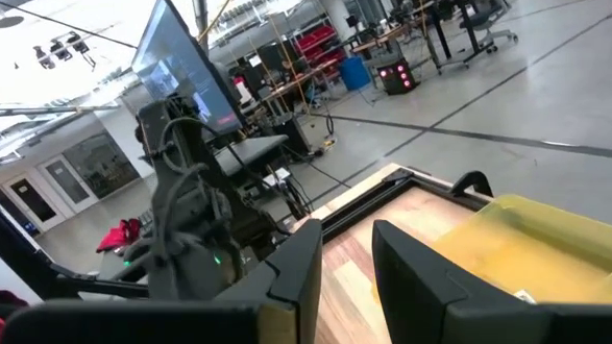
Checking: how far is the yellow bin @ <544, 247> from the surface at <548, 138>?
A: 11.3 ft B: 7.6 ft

B

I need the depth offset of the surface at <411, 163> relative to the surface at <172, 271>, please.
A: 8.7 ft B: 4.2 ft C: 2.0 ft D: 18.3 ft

A

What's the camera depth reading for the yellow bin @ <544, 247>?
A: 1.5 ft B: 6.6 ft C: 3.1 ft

A

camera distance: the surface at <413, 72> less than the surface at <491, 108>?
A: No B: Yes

A

